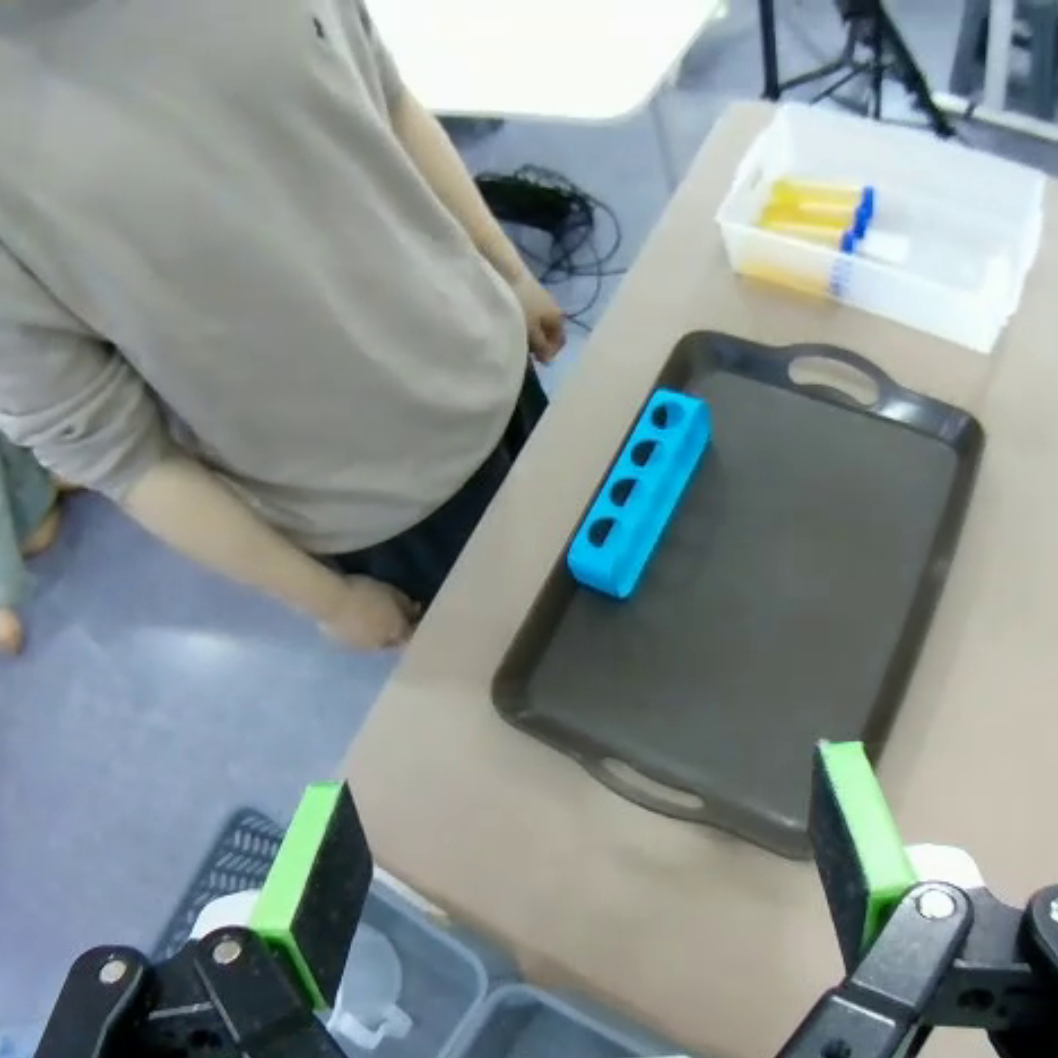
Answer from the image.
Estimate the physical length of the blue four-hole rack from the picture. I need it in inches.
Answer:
Estimated 7 inches.
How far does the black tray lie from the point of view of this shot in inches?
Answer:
Its depth is about 24 inches.
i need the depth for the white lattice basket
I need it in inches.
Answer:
The depth is 26 inches.
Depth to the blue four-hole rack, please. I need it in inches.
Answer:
25 inches.
